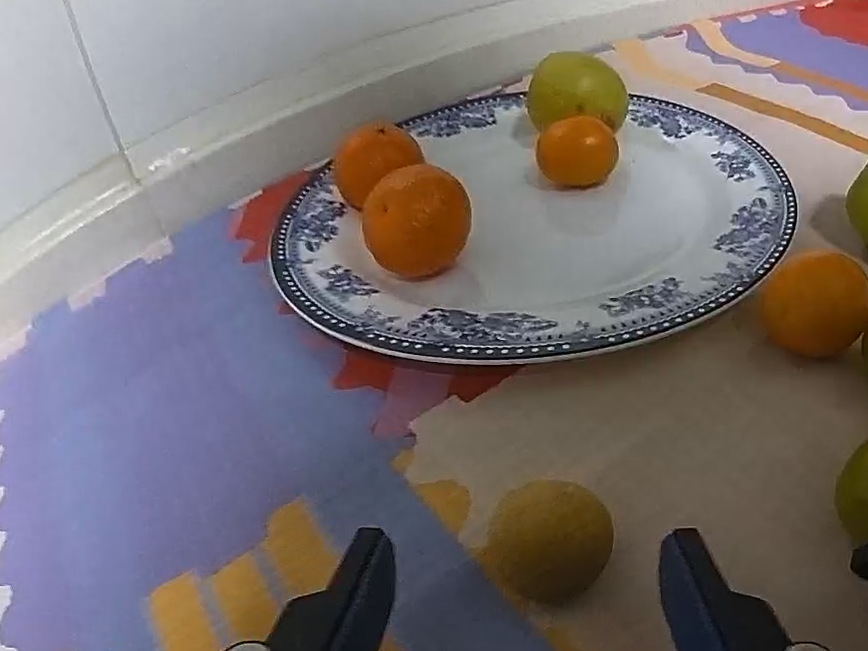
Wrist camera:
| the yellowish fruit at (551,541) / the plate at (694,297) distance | 9.6 cm |
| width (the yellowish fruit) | 2.7 cm |
